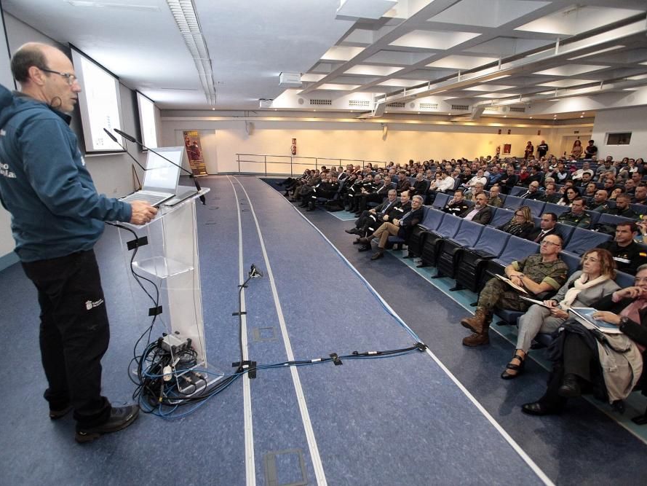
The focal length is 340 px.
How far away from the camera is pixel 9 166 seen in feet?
4.45

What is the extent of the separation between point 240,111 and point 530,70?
41.4 feet

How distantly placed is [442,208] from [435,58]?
12.8 ft

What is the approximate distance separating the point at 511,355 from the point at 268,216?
226 inches

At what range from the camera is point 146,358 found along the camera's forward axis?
2.22 meters

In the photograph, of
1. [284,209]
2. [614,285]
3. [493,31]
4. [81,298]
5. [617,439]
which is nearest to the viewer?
[81,298]

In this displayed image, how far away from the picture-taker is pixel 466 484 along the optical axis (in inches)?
65.3

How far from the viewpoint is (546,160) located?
13.5 metres

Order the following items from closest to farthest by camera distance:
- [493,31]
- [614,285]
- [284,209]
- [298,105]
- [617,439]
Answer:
[617,439] → [614,285] → [493,31] → [284,209] → [298,105]

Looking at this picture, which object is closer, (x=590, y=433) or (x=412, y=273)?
(x=590, y=433)

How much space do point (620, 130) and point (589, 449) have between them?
17.9m

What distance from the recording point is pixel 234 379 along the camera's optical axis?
2304 mm

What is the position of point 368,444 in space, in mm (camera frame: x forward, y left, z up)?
(1861, -244, -1090)

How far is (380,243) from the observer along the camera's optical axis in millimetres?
5132

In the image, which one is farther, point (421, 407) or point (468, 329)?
point (468, 329)

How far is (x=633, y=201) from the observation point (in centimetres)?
662

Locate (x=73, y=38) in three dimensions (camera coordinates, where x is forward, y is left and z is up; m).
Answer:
(5.24, 3.89, 3.17)

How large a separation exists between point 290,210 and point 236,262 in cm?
416

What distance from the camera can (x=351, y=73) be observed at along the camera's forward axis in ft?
31.7

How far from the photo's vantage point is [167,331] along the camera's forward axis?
2651 mm

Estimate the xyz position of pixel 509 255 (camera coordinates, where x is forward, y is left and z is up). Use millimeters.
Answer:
(3724, -2004, -133)

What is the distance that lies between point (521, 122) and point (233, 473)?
2419 centimetres
